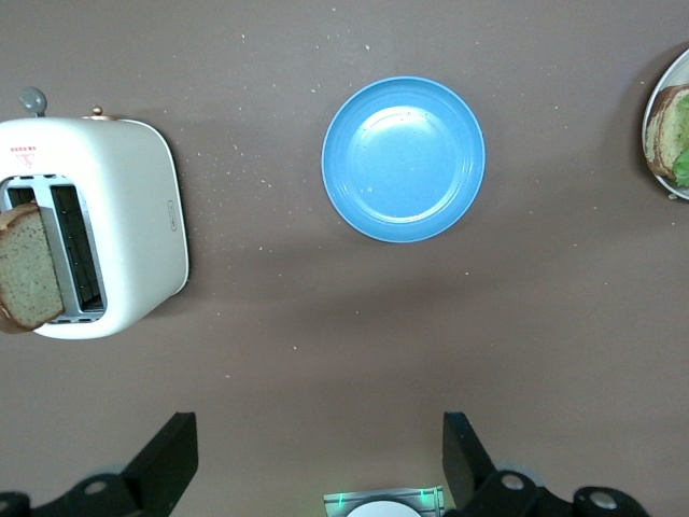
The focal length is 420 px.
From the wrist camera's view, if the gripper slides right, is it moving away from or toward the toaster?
Away from

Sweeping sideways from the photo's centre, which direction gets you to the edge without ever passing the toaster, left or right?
Right

